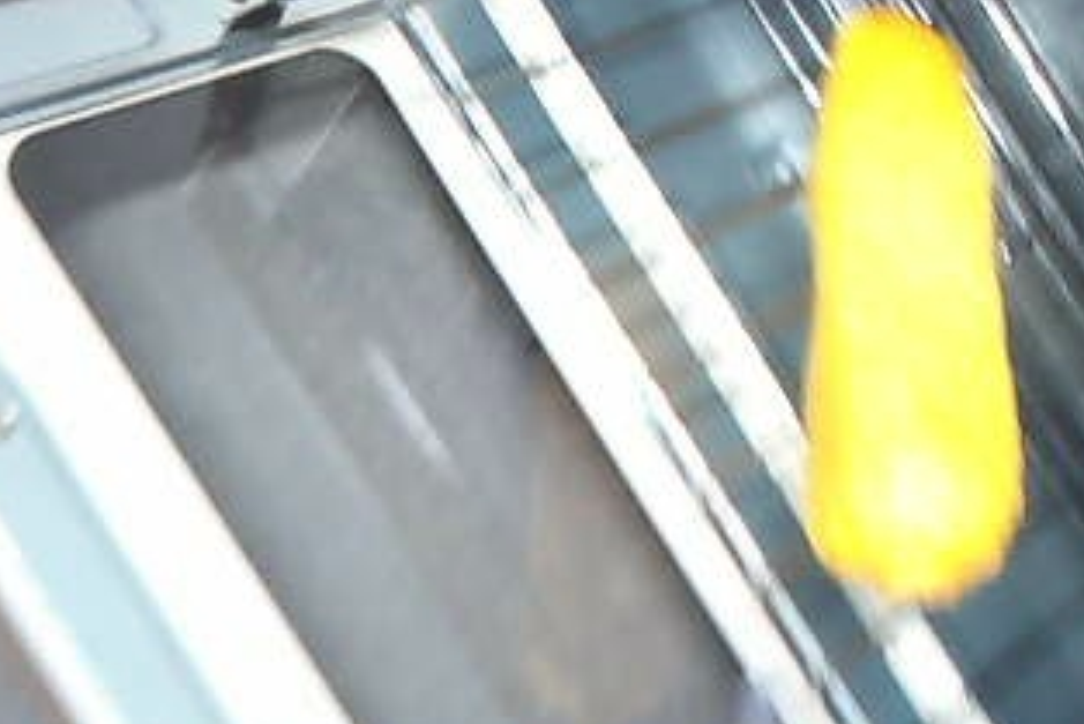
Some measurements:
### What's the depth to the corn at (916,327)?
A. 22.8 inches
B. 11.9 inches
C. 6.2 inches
B

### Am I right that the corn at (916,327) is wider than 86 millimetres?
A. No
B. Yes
A

